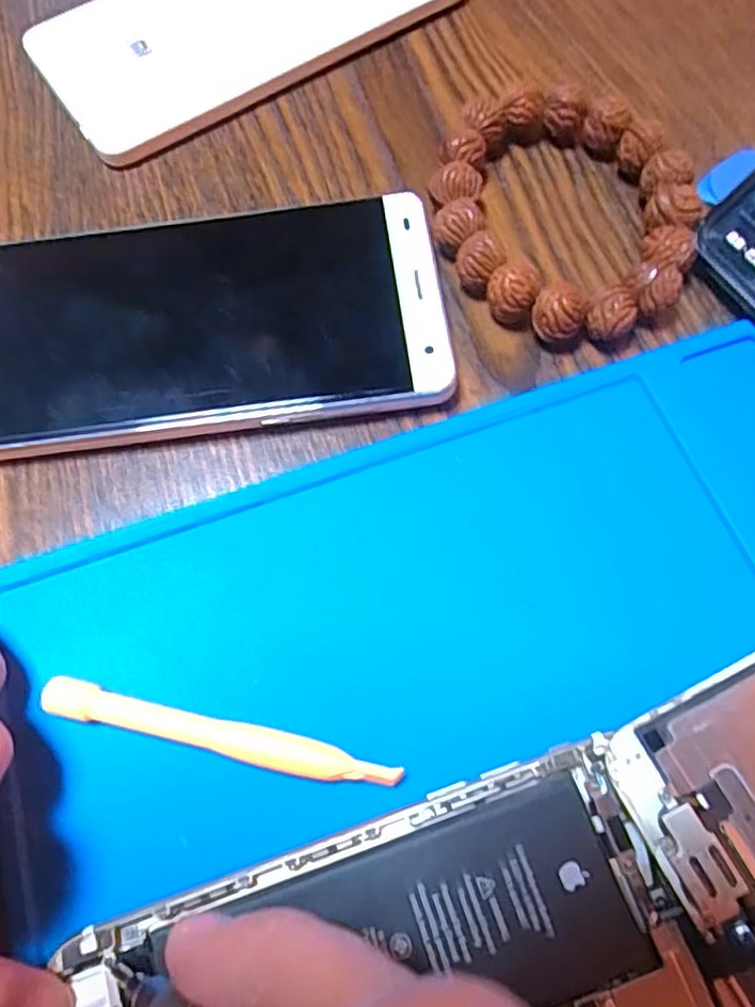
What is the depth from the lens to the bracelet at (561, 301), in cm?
19.9
